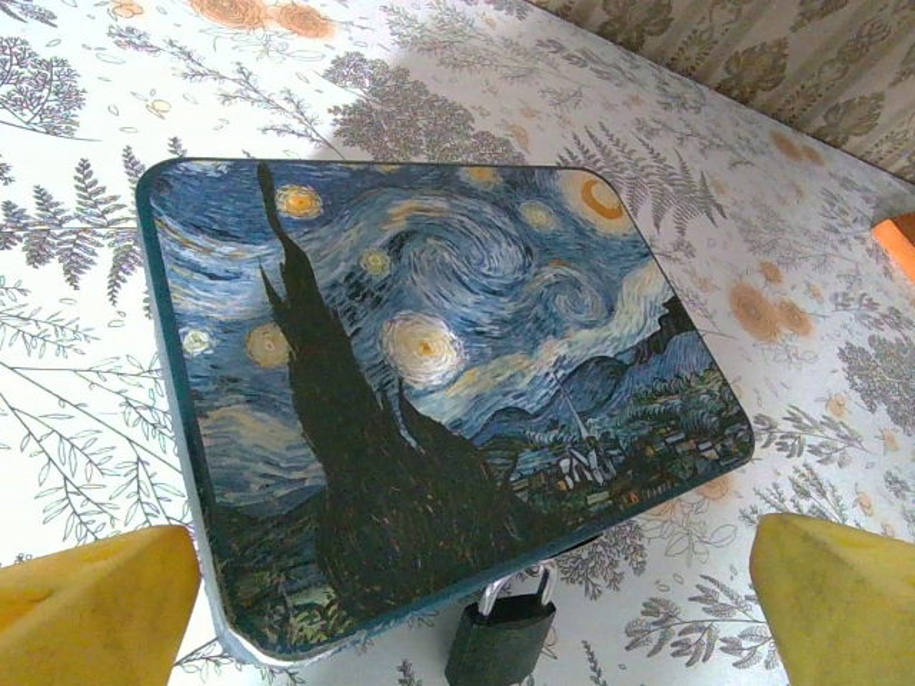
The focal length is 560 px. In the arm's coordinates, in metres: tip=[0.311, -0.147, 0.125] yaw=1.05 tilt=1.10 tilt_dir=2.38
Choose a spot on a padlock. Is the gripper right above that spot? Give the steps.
Padlock: pixel (501, 643)
Going straight down, the gripper lands at: (403, 585)
Error right in the image ~ 0.050 m
Error up in the image ~ -0.005 m
Image right, in the arm's axes = (cos(yaw), sin(yaw)) = (cos(1.05), sin(1.05)) = (0.498, 0.867)
Image up, in the arm's axes = (-sin(yaw), cos(yaw)) = (-0.867, 0.498)
Move = error right * image right + error up * image up = 0.050 * (0.498, 0.867) + (-0.005) * (-0.867, 0.498) = (0.029, 0.041) m
Target = tip + move = (0.311, -0.147) + (0.029, 0.041) = (0.340, -0.106) m
Length of the move = sqrt(0.029**2 + 0.041**2) = 0.050 m
Lined up (within 0.02 m)? 0.050 >= 0.02, so no
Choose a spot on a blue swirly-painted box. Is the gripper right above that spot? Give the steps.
Blue swirly-painted box: pixel (429, 358)
Going straight down, the gripper lands at: (403, 585)
Error right in the image ~ 0.003 m
Error up in the image ~ 0.057 m
Image right, in the arm's axes = (cos(yaw), sin(yaw)) = (cos(1.05), sin(1.05)) = (0.498, 0.867)
Image up, in the arm's axes = (-sin(yaw), cos(yaw)) = (-0.867, 0.498)
Move = error right * image right + error up * image up = 0.003 * (0.498, 0.867) + 0.057 * (-0.867, 0.498) = (-0.048, 0.031) m
Target = tip + move = (0.311, -0.147) + (-0.048, 0.031) = (0.263, -0.116) m
Length of the move = sqrt((-0.048)**2 + 0.031**2) = 0.057 m
Lined up (within 0.02 m)? 0.057 >= 0.02, so no
